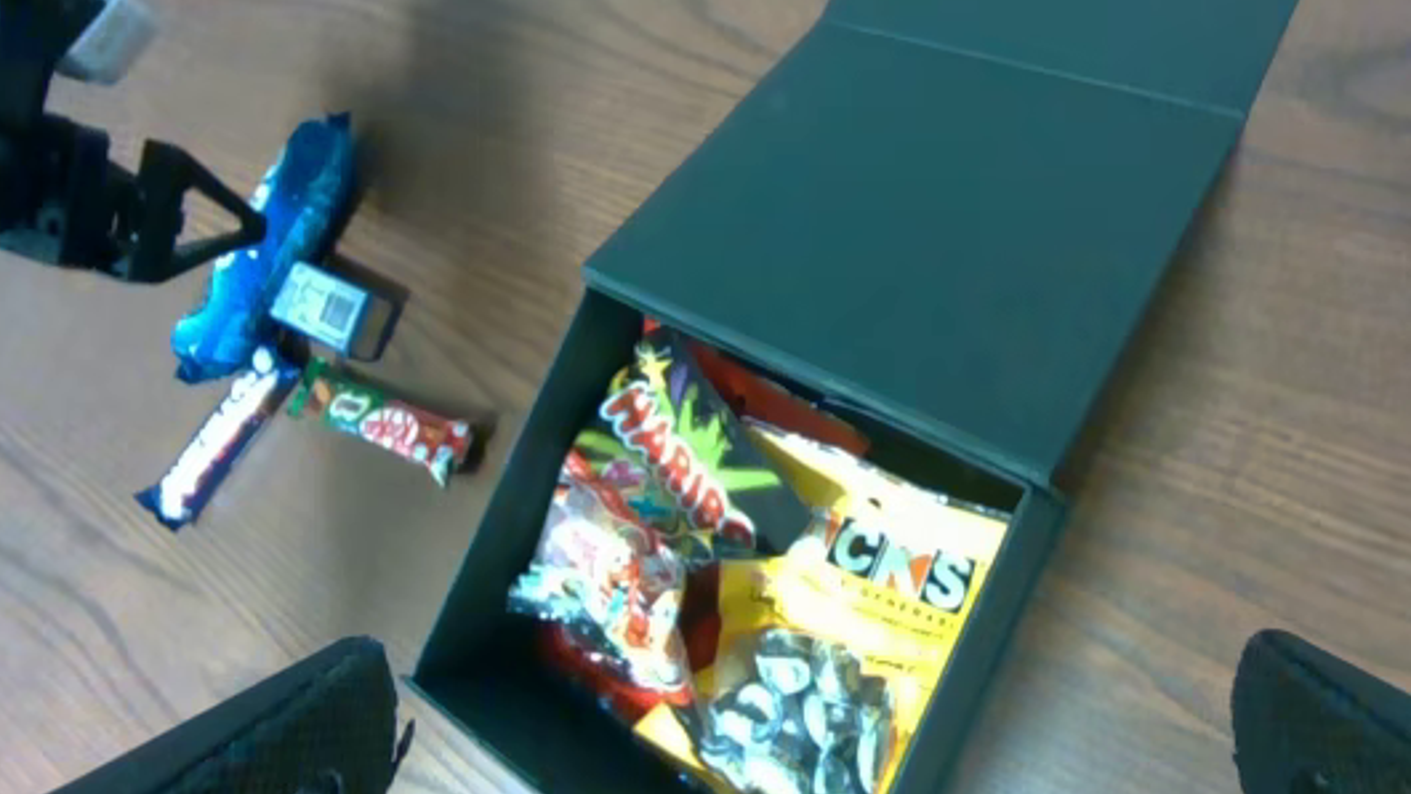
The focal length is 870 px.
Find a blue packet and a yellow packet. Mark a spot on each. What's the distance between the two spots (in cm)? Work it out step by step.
Blue packet: at (304, 190), depth ≈ 50.9 cm
Yellow packet: at (842, 611), depth ≈ 31.7 cm
Difference in the image plane ≈ 36.7 cm
Depth difference = 50.9 − 31.7 = 19.2 cm
Total distance = √(difference in the image plane² + depth difference²) = √(36.7² + 19.2²) = 41.4 cm
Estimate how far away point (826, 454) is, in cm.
32.5
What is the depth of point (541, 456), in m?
0.361
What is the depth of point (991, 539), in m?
0.303
